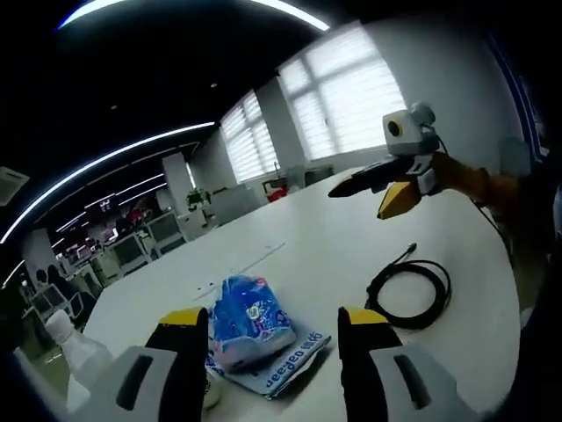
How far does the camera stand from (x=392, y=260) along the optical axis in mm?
293

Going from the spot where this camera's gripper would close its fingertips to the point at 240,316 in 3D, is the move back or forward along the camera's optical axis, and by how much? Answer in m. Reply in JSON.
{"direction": "forward", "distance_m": 0.077}

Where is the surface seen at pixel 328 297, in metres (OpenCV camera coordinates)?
(0.084, 0.118, 0.273)

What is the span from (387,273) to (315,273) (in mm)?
140

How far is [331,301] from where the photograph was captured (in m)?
0.263

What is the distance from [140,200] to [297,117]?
5.386 m

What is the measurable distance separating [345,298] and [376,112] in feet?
7.579

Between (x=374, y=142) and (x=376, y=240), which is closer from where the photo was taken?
(x=376, y=240)

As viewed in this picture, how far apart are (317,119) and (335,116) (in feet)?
1.025

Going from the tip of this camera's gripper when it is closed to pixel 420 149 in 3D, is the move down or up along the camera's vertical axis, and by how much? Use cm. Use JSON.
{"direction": "up", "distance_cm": 14.5}

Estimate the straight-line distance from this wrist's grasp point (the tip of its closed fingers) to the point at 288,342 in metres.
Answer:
0.108

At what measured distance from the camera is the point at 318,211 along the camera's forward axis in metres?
0.734

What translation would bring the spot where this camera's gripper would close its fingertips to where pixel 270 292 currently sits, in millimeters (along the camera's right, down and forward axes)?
(-7, 51, 138)

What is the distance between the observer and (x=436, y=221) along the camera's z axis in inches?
13.11

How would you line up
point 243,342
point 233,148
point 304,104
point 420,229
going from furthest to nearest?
1. point 233,148
2. point 304,104
3. point 420,229
4. point 243,342

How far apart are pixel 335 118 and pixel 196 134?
4.347m

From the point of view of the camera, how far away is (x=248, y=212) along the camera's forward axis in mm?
2466

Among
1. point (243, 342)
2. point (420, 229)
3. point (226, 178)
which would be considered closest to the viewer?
point (243, 342)

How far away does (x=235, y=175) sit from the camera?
16.136 ft

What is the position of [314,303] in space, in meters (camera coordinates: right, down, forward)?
(0.060, 0.126, 0.271)

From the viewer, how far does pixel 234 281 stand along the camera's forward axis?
262 mm

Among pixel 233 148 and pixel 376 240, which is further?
pixel 233 148

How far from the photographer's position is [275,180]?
9.845ft

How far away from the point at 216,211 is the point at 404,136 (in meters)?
2.228

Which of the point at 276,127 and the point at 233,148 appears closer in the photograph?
the point at 276,127

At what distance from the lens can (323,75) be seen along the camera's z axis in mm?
1912

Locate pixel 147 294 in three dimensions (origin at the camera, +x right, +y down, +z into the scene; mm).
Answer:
(-414, 225, 460)
